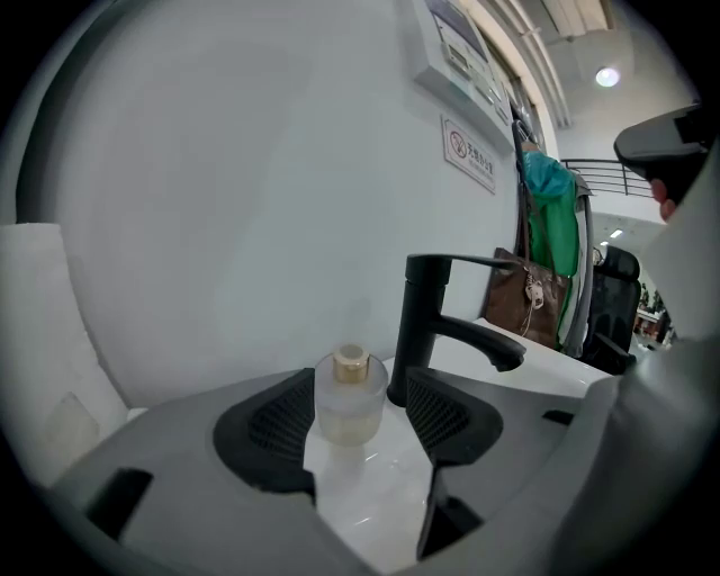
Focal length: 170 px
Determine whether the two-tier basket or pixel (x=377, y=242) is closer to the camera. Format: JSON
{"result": null}
Locate a black faucet and estimate the distance from the camera (centimeters). Format: JSON
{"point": [433, 326], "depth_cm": 14.1}
Is there a small frosted bottle in view? Format: JSON
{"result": true}
Quick one: depth of pixel (x=280, y=306)? (Unit: centimeters) Format: JSON
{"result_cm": 19.4}
Say which is more distant from the camera: pixel (x=305, y=272) or pixel (x=465, y=152). Format: JSON
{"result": "pixel (x=465, y=152)"}
